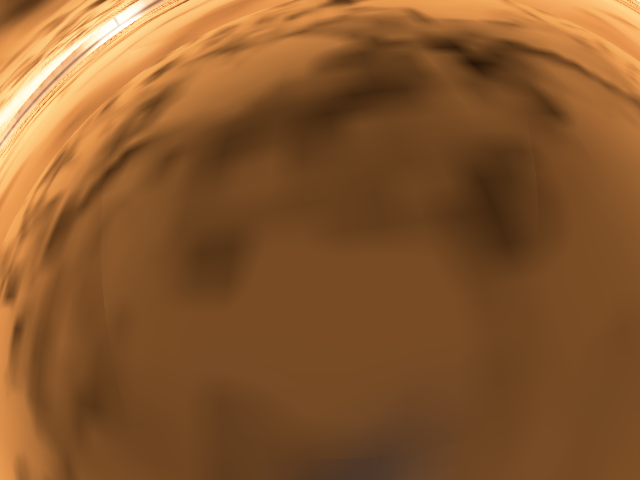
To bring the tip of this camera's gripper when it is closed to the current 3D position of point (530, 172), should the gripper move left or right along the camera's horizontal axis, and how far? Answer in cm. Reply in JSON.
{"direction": "right", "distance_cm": 2.1}

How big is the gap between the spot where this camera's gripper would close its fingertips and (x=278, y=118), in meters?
0.09

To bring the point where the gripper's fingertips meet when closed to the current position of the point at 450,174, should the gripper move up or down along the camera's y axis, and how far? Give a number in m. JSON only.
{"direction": "down", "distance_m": 0.018}

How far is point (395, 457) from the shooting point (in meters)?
0.02

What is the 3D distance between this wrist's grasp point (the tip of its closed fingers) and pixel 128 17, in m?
0.57

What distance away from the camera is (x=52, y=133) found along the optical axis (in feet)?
0.05

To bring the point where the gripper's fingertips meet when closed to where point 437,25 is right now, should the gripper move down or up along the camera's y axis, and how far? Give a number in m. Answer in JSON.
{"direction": "up", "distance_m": 0.028}

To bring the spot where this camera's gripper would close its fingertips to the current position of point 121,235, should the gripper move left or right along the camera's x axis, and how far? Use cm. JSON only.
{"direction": "left", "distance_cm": 3.5}

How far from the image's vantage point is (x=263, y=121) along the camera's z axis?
0.04 metres

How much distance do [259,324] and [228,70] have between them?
0.06 m

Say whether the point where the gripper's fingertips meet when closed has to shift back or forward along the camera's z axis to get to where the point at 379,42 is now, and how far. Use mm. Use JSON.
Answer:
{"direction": "back", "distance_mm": 80}

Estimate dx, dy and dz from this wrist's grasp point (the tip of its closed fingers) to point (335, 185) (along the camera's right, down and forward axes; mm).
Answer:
(-3, 19, -98)

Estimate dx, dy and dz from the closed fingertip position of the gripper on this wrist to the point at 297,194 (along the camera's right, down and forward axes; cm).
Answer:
(-0.7, 2.0, -9.8)

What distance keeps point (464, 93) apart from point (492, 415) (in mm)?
42

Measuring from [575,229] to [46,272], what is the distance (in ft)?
0.28

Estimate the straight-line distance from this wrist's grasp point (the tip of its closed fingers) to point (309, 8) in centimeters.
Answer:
7.9

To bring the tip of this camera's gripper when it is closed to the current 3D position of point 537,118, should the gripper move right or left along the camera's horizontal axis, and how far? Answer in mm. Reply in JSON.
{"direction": "right", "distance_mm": 28}

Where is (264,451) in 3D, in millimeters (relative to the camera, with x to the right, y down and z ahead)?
(-5, 18, 19)

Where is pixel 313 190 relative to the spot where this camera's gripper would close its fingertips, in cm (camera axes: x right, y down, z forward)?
(-0.5, 2.0, -9.8)

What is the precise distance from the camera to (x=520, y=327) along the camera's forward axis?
0.062 ft
